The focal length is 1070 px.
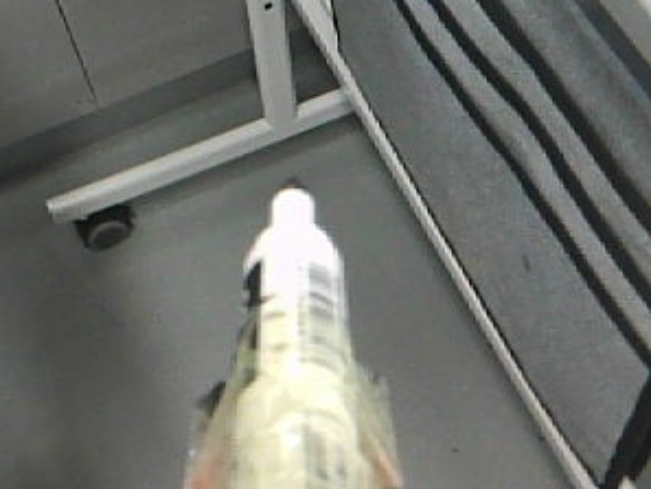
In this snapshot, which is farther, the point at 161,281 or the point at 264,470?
the point at 161,281

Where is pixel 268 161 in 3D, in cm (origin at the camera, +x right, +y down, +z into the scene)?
(-6.8, -9.9, 128.5)

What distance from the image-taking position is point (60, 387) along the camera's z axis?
1159 millimetres

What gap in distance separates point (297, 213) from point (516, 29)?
364 mm

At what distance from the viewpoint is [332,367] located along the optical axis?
0.128 meters

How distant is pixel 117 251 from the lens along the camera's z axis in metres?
1.241

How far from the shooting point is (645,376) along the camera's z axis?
0.499 m

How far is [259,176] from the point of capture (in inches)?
50.26

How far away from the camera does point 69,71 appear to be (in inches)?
45.13

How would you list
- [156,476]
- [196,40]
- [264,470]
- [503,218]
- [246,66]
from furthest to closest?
[246,66], [196,40], [156,476], [503,218], [264,470]

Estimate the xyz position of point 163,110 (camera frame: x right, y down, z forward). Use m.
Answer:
(-0.191, -0.157, 1.263)

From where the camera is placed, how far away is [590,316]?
53.1 cm

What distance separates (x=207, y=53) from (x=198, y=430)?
1098 mm

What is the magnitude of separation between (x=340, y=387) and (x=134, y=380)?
3.483 feet

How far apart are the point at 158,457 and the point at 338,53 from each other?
501 mm

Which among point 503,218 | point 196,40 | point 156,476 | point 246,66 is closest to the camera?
point 503,218

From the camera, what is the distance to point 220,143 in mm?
1221

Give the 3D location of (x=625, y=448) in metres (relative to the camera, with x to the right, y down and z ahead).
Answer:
(0.157, 0.107, 0.562)

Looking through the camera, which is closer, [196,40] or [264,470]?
[264,470]

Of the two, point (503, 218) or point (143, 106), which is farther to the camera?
point (143, 106)

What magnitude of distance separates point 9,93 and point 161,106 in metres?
0.181

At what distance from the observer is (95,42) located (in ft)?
3.705

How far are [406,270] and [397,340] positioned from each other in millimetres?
86
